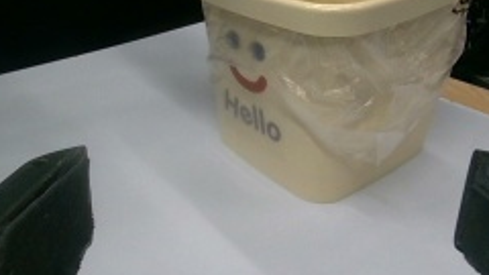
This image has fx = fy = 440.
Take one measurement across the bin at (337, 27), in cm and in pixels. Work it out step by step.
True span ~ 17.4 cm
Edges: (212, 72), (447, 72)
Span in pixels = 447 - 212 = 235 px
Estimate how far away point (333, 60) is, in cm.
26.3
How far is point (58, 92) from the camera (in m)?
0.51
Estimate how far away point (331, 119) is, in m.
0.29
